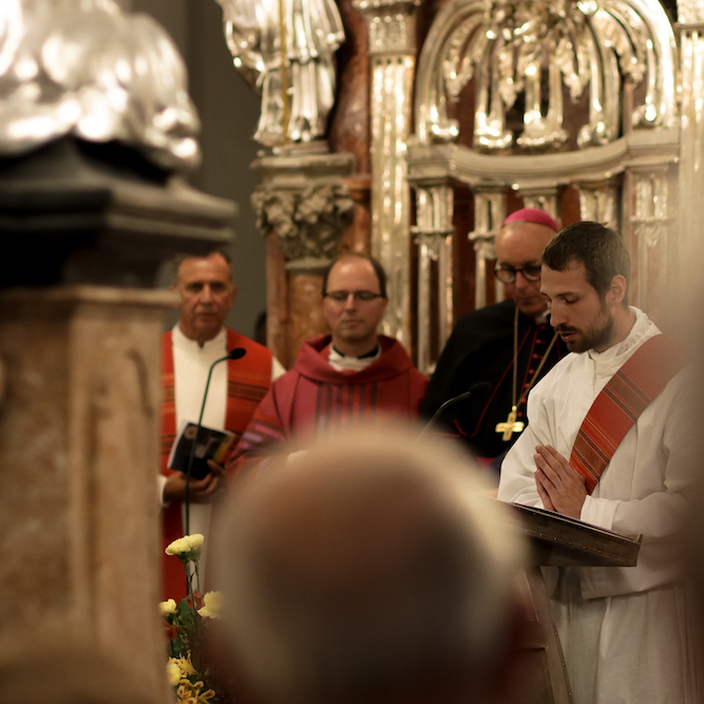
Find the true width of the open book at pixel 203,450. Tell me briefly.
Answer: For the open book at pixel 203,450, the width is 0.19 m.
